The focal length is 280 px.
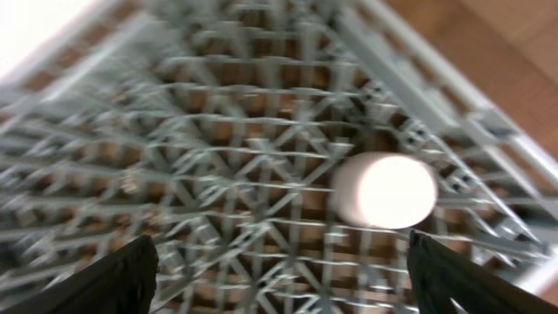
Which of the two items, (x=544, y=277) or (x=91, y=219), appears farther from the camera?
(x=91, y=219)

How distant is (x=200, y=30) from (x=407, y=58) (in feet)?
0.792

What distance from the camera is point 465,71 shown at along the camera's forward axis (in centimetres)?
32.8

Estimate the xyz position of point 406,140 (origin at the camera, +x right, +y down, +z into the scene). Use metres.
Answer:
(0.144, -0.017, 0.312)

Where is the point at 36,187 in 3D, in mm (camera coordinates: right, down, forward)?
(-300, 40, 349)

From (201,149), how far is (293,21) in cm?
18.8

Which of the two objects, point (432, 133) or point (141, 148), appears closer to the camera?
point (432, 133)

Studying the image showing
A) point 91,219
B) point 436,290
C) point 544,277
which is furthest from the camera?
point 91,219

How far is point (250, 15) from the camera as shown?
1.136 feet

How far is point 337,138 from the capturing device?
1.058 feet

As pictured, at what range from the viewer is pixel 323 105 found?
0.329 metres

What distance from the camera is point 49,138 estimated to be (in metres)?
0.338

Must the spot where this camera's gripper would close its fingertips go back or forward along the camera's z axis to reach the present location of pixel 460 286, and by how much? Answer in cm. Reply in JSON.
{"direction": "back", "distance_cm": 2.9}

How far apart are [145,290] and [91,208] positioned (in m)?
0.308

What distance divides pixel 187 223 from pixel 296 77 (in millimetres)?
213

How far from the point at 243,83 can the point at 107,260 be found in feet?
0.958

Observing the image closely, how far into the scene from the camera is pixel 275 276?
309 mm

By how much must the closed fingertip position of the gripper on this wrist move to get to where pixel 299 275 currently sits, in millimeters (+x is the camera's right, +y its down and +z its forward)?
(25, 95, 212)

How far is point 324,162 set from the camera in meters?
0.320

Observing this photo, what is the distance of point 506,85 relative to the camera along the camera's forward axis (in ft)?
1.051

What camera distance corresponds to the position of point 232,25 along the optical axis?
0.346 meters

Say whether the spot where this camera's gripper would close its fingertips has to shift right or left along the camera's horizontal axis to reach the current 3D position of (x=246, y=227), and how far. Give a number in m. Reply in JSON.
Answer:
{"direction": "left", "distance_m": 0.034}

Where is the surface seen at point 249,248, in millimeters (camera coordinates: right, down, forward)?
(-30, 103, 316)

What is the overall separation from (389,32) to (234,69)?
0.584ft

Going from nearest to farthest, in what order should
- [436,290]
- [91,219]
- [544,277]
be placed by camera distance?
1. [436,290]
2. [544,277]
3. [91,219]

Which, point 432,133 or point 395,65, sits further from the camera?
point 432,133

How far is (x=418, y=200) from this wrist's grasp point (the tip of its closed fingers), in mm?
166
